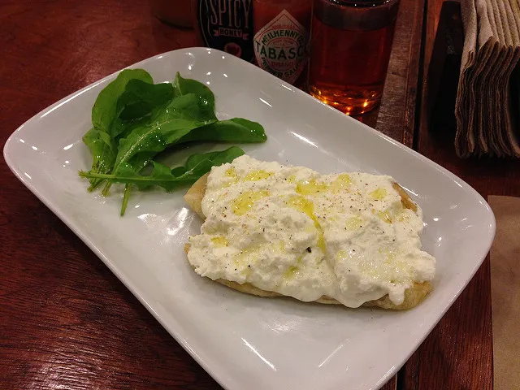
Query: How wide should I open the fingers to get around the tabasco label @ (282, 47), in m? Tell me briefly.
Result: To grasp the tabasco label @ (282, 47), the gripper must open about 0.050 metres.
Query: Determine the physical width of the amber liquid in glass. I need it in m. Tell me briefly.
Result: The span of the amber liquid in glass from edge to edge is 0.059 metres.
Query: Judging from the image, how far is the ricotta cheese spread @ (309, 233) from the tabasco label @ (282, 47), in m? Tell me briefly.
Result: The straight-line distance between the ricotta cheese spread @ (309, 233) and the tabasco label @ (282, 47) is 0.177 metres.
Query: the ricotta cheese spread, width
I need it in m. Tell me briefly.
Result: Width-wise, the ricotta cheese spread comes in at 0.072 metres.
